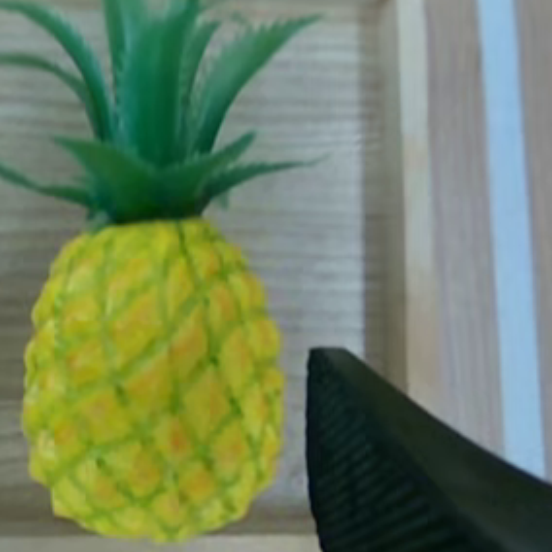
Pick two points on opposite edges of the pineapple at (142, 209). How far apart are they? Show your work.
Real span ≈ 10.8 cm
Edges: (126, 537), (153, 7)
Apparent span = √((153 - 126)² + (537 - 7)²) = 531 px
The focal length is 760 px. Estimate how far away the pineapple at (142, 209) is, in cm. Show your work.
Depth = focal length · real span / apparent span = 760 · 10.8 / 531 = 15.5 cm
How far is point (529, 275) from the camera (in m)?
0.23
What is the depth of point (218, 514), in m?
0.15
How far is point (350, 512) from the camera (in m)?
0.09
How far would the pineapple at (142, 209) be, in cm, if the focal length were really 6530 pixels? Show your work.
Depth = focal length · real span / apparent span = 6530 · 10.8 / 531 = 132.8 cm
